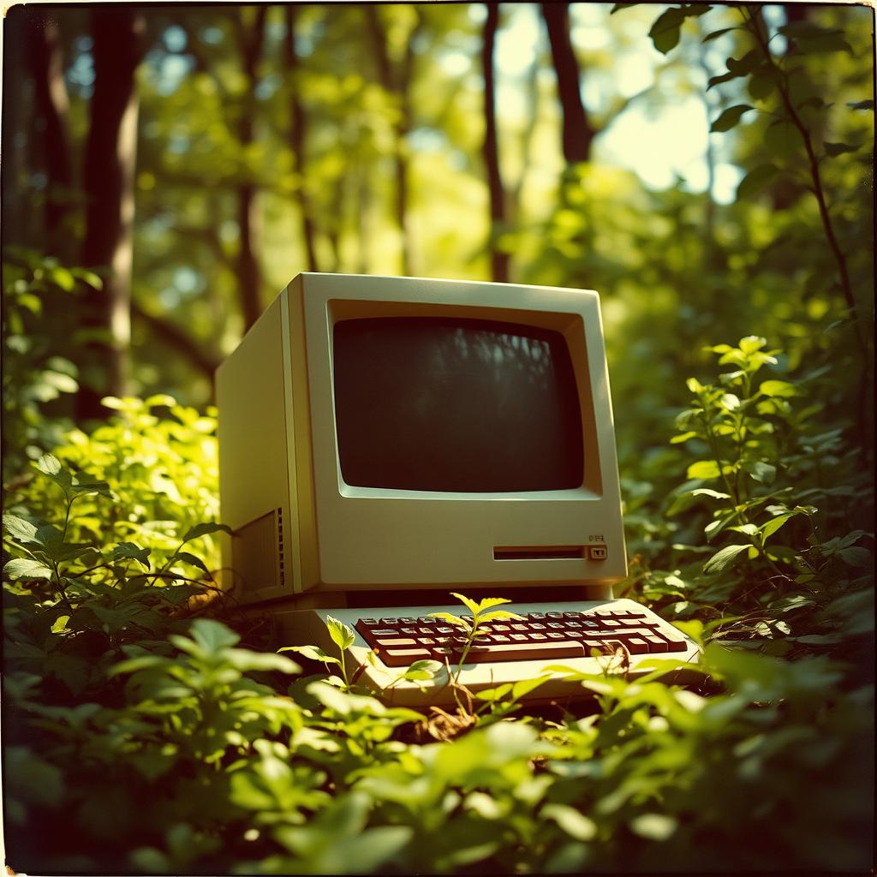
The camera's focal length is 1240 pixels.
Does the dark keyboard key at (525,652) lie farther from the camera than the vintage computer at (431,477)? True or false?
false
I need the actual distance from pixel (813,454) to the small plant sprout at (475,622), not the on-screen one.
56.5 centimetres
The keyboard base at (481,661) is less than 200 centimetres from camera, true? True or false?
true
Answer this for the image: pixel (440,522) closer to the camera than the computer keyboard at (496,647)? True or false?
false
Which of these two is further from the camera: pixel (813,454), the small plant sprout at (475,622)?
pixel (813,454)
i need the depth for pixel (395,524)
124.0 centimetres
